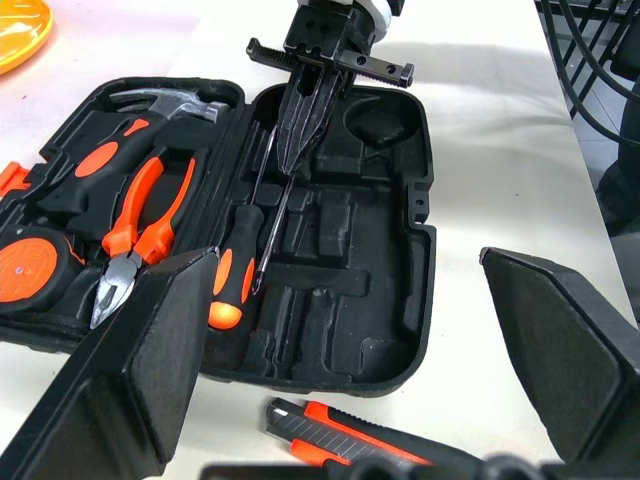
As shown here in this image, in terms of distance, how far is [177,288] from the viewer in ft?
0.246

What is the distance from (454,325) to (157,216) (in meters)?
0.201

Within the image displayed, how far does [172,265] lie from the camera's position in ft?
0.268

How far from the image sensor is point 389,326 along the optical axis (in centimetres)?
21.6

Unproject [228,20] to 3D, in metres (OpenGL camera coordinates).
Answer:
(-0.094, 0.232, -0.405)

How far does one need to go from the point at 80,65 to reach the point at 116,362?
0.446 metres

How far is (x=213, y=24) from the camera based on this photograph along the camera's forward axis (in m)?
0.400

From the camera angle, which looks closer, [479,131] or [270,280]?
[270,280]

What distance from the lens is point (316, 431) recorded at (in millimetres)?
193

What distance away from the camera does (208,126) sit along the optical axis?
0.300 m

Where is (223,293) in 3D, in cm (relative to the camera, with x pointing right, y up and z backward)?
(-5.3, -2.8, -22.0)

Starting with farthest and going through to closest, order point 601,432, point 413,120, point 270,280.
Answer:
point 413,120, point 270,280, point 601,432

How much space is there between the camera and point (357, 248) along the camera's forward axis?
24.4cm

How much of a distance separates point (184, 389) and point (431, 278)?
0.556ft

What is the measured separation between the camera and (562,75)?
36.0 centimetres

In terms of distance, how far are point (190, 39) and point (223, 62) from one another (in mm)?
58

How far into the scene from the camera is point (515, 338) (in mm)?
86

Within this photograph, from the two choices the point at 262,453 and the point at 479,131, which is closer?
the point at 262,453

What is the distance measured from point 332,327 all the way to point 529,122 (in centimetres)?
24.1

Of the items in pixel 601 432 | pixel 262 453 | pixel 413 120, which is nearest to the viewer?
pixel 601 432

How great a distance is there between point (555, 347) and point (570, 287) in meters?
0.011

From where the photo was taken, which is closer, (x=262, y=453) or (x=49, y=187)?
(x=262, y=453)

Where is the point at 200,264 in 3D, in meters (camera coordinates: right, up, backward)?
(-0.027, -0.005, -0.089)
